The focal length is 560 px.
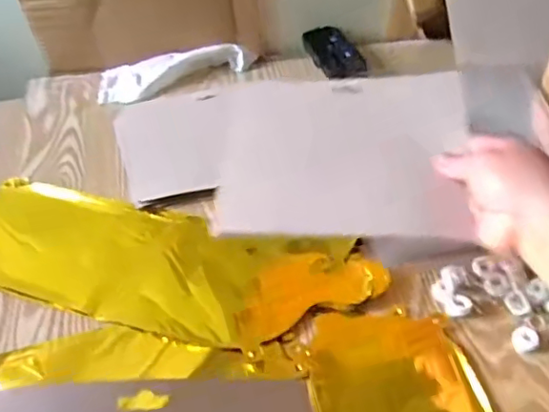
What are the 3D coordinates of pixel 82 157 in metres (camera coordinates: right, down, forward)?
(-0.217, -0.051, 0.650)

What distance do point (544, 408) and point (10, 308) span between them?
45.2 centimetres

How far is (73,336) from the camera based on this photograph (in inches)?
18.27

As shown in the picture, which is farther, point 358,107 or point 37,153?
point 37,153

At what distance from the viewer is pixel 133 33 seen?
75.1 cm

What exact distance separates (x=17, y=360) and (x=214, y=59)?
1.476 ft

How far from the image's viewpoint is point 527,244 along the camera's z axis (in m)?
0.36

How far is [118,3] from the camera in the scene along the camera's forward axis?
72.2 cm

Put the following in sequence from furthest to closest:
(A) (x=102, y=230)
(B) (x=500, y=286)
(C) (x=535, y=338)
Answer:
(A) (x=102, y=230), (B) (x=500, y=286), (C) (x=535, y=338)

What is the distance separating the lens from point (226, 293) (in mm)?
485

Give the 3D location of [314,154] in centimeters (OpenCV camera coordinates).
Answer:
(3.2, -4.0, 46.9)

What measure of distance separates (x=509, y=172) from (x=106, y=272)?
352 mm

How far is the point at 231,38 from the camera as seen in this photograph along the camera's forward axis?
30.29 inches

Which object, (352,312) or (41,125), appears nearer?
(352,312)

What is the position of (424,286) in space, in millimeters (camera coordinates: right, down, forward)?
(131, 72, 484)

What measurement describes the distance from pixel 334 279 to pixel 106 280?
207 millimetres

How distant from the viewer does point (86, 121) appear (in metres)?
0.70

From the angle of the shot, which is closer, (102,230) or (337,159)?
(337,159)

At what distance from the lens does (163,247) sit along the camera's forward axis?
535mm

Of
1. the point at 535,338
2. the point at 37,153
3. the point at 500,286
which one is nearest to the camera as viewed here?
the point at 535,338

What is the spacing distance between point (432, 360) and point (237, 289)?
174mm

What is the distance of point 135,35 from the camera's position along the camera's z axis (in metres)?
0.75

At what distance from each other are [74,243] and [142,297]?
0.336 ft
